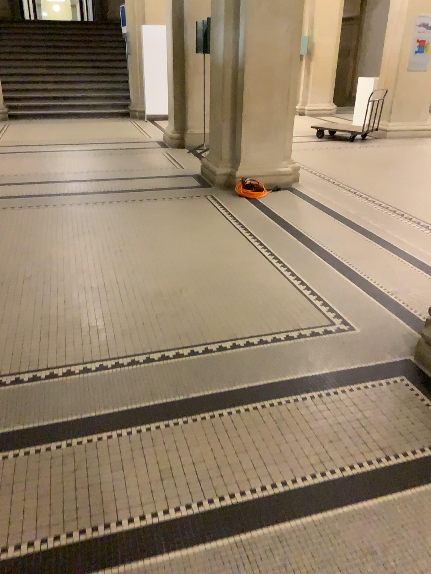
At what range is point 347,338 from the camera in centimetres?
271

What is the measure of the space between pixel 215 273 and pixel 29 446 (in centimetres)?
189

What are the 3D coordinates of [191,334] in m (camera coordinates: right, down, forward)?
(-0.14, 0.31, 2.74)

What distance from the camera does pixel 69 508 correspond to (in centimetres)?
167

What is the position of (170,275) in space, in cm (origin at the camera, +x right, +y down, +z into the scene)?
(-32, -4, 345)

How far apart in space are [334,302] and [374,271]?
2.12ft

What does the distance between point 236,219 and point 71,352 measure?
2.50m

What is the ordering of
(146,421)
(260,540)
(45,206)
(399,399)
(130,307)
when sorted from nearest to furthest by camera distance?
(260,540) < (146,421) < (399,399) < (130,307) < (45,206)

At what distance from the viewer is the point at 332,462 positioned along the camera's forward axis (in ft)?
6.14

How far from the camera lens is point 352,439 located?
198 cm

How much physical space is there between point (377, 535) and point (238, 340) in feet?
4.19

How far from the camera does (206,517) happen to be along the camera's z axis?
164cm

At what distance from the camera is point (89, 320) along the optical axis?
285 cm

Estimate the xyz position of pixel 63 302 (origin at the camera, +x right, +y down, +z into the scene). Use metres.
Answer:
(-0.97, 0.14, 3.06)

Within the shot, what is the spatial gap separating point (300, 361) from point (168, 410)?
78 cm

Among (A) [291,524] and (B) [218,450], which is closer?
(A) [291,524]

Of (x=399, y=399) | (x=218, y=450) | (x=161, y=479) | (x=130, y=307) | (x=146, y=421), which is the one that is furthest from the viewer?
(x=130, y=307)

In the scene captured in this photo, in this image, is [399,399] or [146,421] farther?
[399,399]

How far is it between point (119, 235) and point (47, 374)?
6.64ft

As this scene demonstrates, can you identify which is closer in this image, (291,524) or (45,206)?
(291,524)

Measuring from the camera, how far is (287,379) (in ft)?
7.73

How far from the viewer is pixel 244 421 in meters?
2.08

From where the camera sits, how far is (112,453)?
6.25ft
